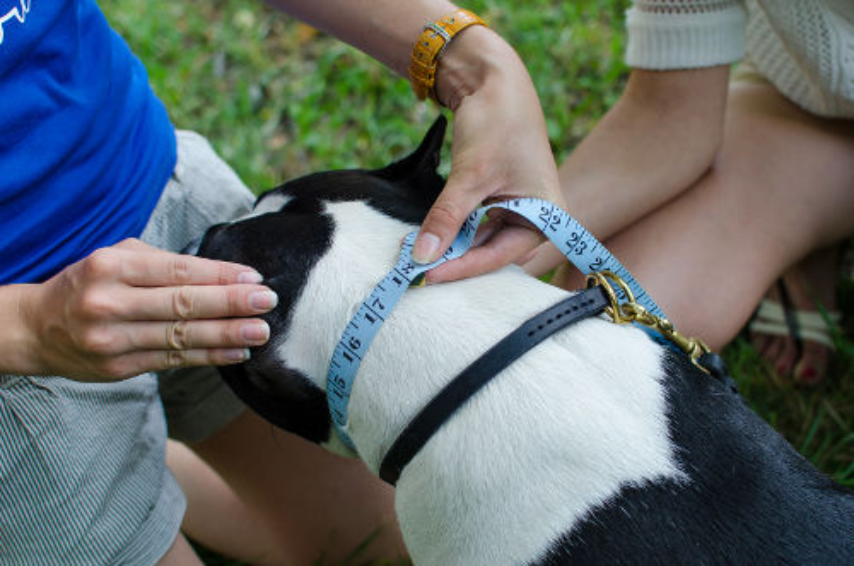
Q: Guess how far the gold leash clasp is from the lens. In millimeters, please.
A: 727
Q: How wide should I open the fingers to get around the sandal? In millimeters, please.
A: 77
Q: So how long's the gold leash clasp? In millimeters, please.
A: 89
Q: Test: the gold bracelet width greater than 40 mm? Return a boolean.
A: false
